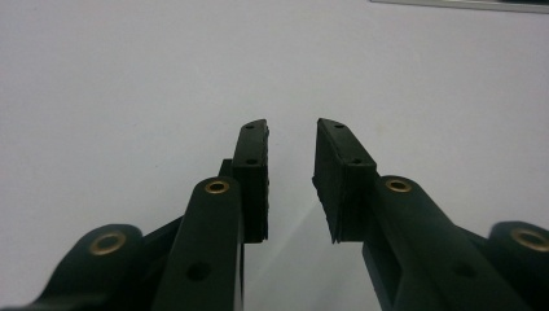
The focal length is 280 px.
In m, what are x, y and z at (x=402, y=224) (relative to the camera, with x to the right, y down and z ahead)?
(0.028, 0.015, 0.062)

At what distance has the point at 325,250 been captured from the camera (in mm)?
137

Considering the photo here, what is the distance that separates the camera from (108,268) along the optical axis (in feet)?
0.169

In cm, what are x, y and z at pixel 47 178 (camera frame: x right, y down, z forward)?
(-12.5, 1.2, 15.3)

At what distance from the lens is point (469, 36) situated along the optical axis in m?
0.229

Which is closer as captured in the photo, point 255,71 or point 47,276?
point 47,276

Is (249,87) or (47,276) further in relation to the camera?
(249,87)

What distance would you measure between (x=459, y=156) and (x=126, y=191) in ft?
0.630

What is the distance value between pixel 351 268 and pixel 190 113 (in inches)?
5.10

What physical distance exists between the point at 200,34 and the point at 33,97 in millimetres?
122

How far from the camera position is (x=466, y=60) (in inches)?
8.40

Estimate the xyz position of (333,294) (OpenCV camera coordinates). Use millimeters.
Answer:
(27, 63, 127)

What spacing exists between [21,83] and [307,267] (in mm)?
222

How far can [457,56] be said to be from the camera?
0.215 meters

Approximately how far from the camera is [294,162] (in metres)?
0.162

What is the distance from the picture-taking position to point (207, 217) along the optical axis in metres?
0.063

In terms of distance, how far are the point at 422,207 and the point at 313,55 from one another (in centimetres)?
17.0

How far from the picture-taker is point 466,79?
202 mm

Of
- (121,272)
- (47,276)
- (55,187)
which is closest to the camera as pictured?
(121,272)

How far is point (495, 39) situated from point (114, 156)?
0.970 feet

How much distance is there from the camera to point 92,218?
14.2 cm

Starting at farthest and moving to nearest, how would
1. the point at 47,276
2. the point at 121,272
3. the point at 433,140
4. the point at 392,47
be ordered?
the point at 392,47 → the point at 433,140 → the point at 47,276 → the point at 121,272

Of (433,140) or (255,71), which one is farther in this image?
(255,71)
